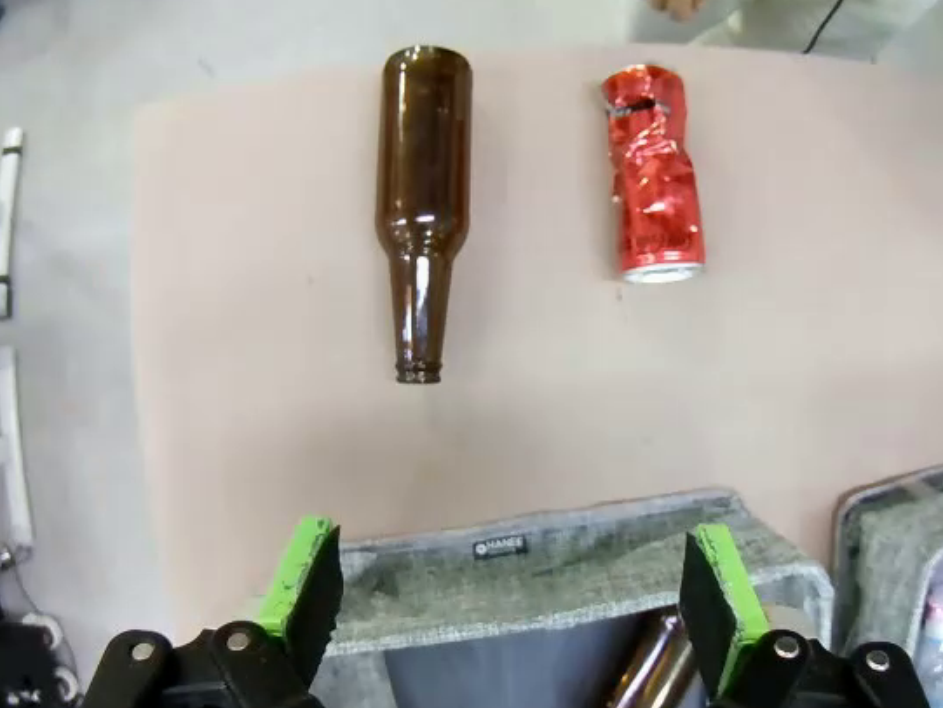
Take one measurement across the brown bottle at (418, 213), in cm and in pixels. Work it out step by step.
True size: about 5.3 cm
Opposite edges: (376, 213), (467, 215)
Size in pixels = sqrt((467 - 376)^2 + (215 - 213)^2) = 91 px
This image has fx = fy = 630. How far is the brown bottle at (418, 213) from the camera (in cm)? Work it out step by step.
Depth = focal length * true size / size in pixels = 630 * 5.3 / 91 = 36.7 cm
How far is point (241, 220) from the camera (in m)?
0.401
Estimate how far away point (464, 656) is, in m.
0.404
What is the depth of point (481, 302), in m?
0.417
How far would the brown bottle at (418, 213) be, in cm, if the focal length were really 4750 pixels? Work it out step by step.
Depth = focal length * true size / size in pixels = 4750 * 5.3 / 91 = 276.6 cm
